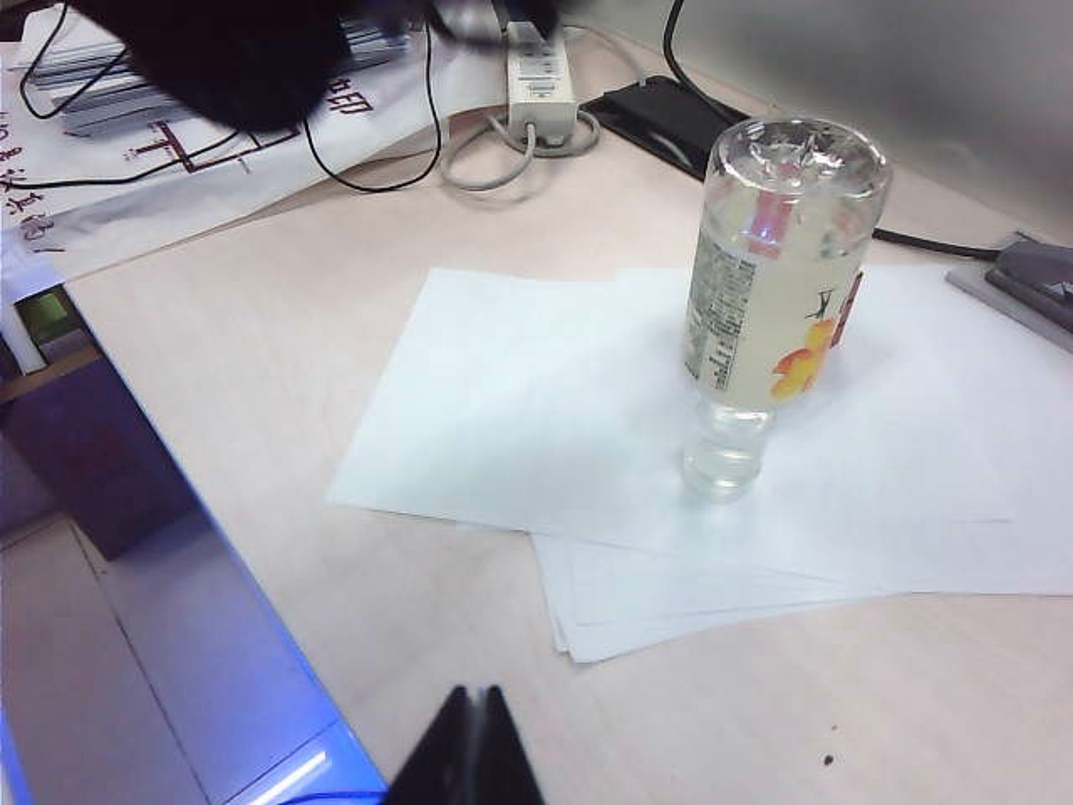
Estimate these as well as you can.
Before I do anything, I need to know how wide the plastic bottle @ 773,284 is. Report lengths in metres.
Probably around 0.06 m.

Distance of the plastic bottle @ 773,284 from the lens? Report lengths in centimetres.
29 cm.

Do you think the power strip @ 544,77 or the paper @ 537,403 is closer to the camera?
Going with the paper.

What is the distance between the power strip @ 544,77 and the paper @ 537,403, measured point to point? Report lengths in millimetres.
It comes to 350 mm.

